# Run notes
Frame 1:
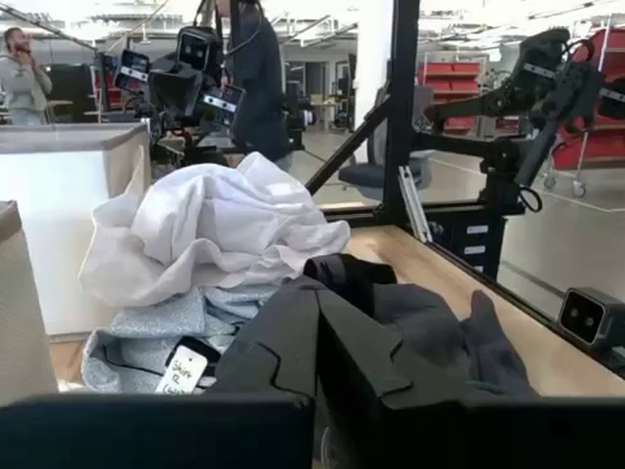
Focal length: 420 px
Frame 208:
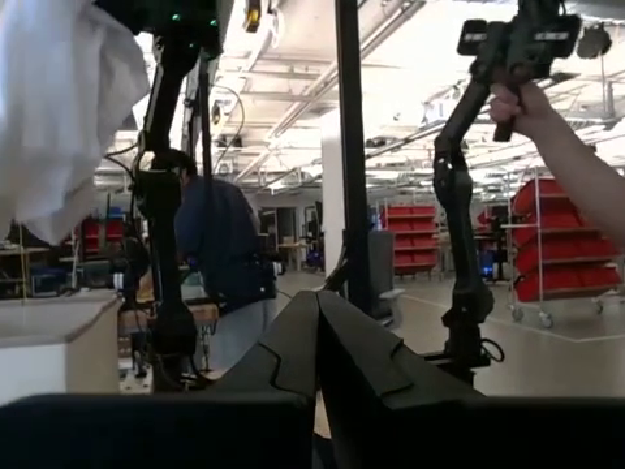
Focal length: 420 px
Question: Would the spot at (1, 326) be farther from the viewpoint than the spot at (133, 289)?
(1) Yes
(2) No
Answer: 2

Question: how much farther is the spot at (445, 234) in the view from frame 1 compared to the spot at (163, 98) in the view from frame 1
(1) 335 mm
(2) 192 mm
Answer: 1

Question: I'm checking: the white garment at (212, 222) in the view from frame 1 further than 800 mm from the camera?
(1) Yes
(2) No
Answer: 2

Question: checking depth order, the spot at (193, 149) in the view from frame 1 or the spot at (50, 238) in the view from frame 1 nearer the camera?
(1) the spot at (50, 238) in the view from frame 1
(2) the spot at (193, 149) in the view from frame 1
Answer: 1

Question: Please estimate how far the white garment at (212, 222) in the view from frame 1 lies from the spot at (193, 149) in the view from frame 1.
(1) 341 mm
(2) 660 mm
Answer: 1

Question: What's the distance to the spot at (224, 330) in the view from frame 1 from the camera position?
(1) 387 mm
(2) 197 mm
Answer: 1

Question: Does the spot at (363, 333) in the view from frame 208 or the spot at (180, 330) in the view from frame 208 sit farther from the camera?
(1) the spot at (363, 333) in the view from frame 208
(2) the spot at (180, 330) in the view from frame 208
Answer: 2

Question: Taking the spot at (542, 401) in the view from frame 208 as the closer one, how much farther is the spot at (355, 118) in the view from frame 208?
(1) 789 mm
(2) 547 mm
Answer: 1

